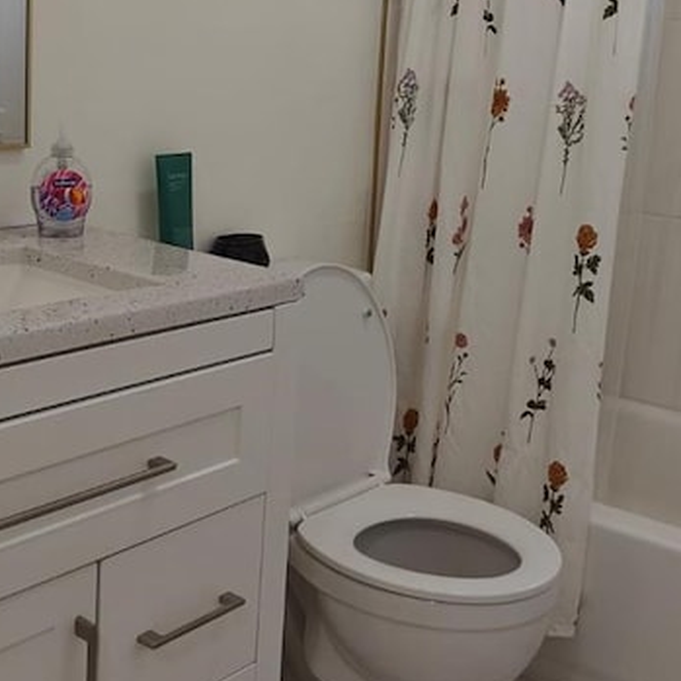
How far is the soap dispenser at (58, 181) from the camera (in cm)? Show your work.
Endpoints: (62, 136), (62, 238)
Real size ≈ 14.6 cm
Size in pixels = 238 − 136 = 102 px
Focal length ≈ 1140 px
Depth = focal length × real size / size in pixels = 1140 × 14.6 / 102 = 163.2 cm
